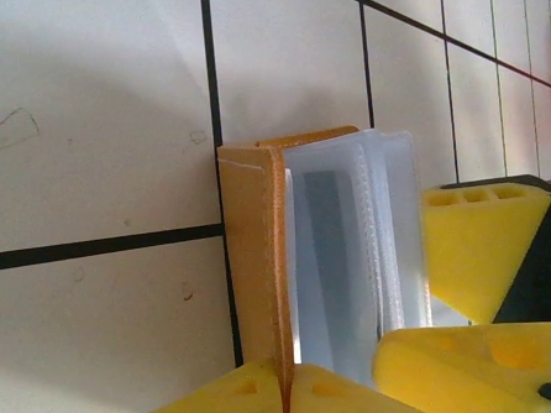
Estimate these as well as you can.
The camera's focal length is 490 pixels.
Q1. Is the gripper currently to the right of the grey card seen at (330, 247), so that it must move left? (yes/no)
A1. No.

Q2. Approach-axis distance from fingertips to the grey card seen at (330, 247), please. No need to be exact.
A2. 0.03 m.

